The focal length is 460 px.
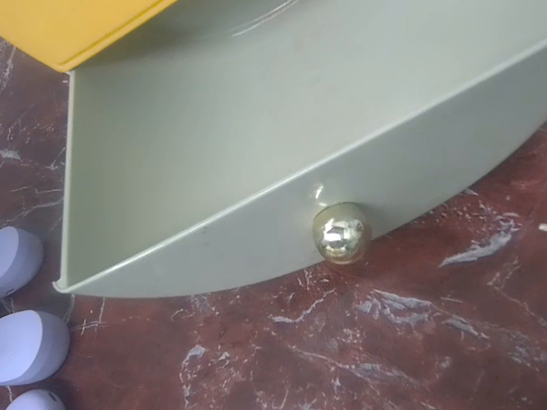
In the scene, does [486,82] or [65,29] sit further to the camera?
[65,29]

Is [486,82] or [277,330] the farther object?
[277,330]

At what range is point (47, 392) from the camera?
0.292 metres

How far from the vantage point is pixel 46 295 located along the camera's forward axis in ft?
1.132

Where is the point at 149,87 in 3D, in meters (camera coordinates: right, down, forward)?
(-0.069, -0.063, 0.268)

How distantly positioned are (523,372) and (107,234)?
186 millimetres

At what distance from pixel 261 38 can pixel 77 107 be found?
4.52 inches

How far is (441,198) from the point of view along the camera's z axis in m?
0.191

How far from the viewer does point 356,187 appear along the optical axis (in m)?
0.167

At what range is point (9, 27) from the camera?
0.727ft

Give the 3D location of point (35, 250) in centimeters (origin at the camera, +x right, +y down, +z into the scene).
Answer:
(-17.3, 3.1, 35.5)

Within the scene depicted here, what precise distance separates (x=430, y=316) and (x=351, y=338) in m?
0.039

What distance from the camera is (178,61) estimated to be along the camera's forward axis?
282 mm

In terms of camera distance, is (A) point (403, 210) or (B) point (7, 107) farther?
(B) point (7, 107)

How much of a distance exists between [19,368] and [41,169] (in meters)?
0.173

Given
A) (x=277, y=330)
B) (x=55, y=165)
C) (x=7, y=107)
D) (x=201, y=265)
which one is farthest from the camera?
(x=7, y=107)

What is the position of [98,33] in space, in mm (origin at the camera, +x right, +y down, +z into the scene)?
(-83, -78, 229)

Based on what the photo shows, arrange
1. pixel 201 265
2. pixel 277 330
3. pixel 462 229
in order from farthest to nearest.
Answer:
pixel 277 330
pixel 462 229
pixel 201 265

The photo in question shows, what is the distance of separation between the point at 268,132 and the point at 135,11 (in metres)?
0.088

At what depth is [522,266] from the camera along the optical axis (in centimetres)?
19.3

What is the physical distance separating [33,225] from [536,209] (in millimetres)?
362

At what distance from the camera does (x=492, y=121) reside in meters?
0.152

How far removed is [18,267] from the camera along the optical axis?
1.123 feet
